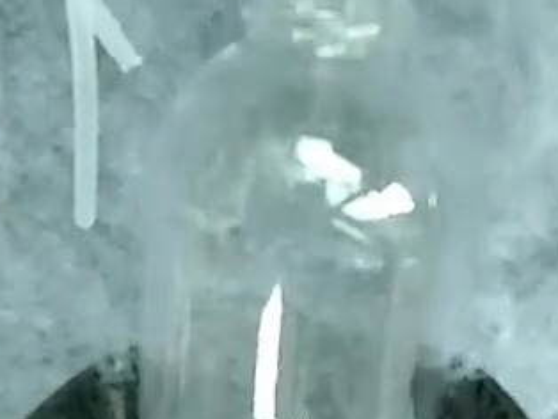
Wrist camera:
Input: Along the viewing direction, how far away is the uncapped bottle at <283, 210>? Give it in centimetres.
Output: About 11.3cm.
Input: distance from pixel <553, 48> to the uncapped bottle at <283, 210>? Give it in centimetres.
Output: About 4.3cm.
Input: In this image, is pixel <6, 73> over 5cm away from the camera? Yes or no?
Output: Yes.
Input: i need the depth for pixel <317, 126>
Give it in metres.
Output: About 0.109m.
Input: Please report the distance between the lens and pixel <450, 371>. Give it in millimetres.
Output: About 125mm.
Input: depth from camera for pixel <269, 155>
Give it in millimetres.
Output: About 110mm.
